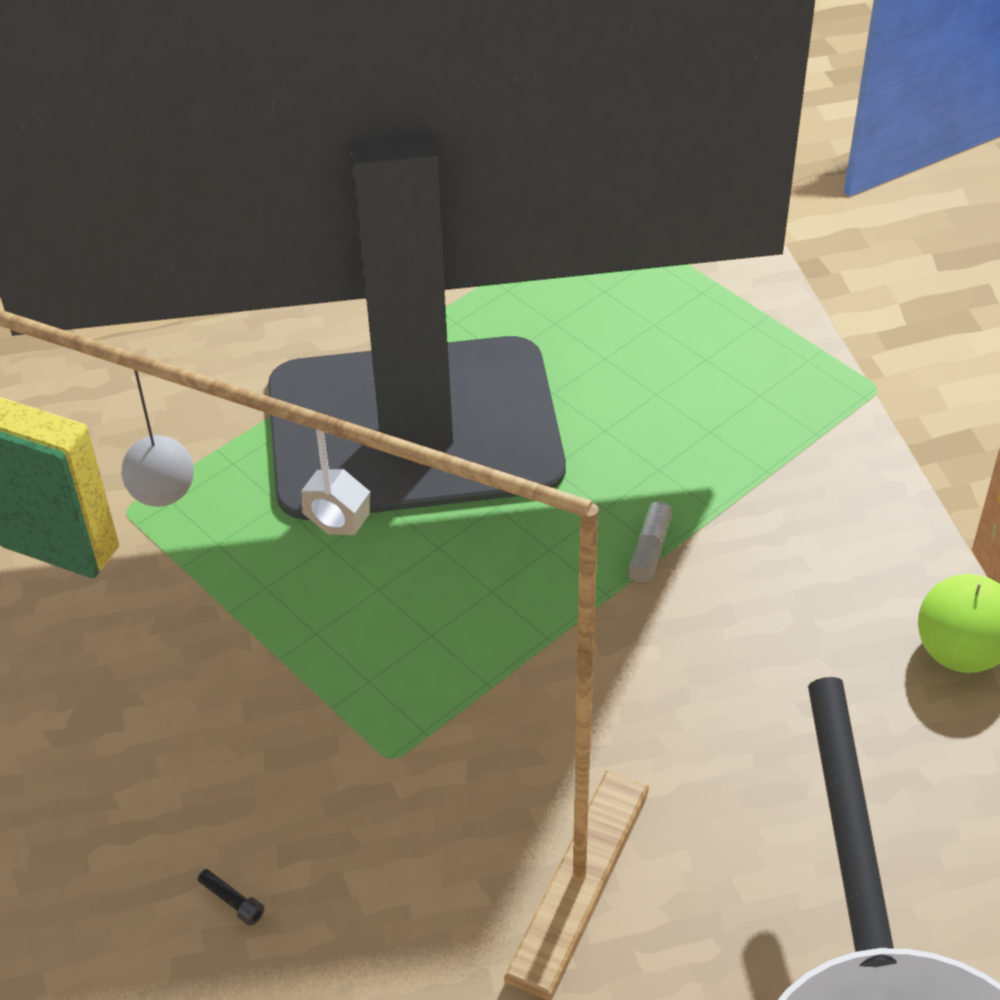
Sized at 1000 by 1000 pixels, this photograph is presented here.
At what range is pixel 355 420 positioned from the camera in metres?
1.381

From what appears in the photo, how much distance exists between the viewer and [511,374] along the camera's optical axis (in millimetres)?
1412

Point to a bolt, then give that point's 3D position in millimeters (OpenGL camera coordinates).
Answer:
[233,898], at (-165, -246, -1102)

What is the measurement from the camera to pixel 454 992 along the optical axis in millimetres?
1070

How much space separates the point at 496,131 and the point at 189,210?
0.213 metres

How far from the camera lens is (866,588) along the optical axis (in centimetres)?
127.3

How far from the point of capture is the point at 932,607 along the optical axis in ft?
3.926

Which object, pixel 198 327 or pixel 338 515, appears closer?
pixel 338 515

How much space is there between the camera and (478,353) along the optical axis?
1.429 m

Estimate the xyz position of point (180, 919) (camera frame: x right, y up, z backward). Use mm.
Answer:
(-198, -260, -1106)

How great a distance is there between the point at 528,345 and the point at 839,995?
2.013ft

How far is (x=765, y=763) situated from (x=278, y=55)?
55.5 cm

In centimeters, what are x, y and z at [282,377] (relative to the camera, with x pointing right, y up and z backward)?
(-17.3, 9.7, -141.5)

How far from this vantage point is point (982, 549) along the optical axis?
202.1 centimetres

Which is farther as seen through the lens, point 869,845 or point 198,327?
point 198,327

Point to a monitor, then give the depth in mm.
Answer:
(387, 186), 1175 mm

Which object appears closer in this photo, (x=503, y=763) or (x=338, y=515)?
(x=338, y=515)

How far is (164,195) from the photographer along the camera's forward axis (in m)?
1.188

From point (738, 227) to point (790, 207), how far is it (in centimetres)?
148.1
